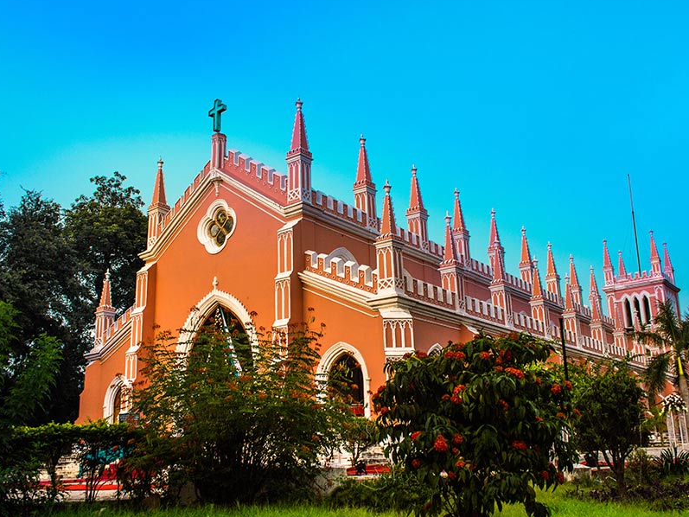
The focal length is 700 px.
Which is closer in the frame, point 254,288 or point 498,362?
point 498,362

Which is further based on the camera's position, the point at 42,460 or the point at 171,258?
the point at 171,258

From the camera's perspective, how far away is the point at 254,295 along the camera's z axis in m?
21.4

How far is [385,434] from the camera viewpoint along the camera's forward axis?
729 cm

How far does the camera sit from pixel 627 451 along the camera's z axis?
11465 mm

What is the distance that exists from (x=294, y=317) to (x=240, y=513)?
10.6m

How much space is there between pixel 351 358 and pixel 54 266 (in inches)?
581

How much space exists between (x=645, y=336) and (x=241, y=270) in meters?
14.8

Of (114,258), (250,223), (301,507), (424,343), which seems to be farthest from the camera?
(114,258)

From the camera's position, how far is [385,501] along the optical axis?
1001 cm

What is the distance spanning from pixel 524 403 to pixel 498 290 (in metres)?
17.3

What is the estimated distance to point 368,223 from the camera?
23.4 meters

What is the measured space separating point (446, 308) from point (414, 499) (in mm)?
10921

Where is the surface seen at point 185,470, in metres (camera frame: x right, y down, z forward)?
(-2.34, 3.12, 10.36)

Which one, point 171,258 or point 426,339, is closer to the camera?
point 426,339

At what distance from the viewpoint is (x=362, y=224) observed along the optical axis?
2312 cm

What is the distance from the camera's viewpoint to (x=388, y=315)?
57.6 feet

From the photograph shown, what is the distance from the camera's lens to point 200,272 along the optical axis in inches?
913

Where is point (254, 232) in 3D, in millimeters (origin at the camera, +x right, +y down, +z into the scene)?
(-2797, -793, 21897)

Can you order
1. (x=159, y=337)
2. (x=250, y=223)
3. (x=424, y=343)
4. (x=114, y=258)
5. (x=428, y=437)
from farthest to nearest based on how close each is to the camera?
(x=114, y=258) → (x=250, y=223) → (x=424, y=343) → (x=159, y=337) → (x=428, y=437)

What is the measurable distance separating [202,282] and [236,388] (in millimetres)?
12863

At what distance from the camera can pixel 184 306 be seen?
23.4 m

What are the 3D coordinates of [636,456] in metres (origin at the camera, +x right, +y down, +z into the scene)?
(5.28, 3.57, 12.74)
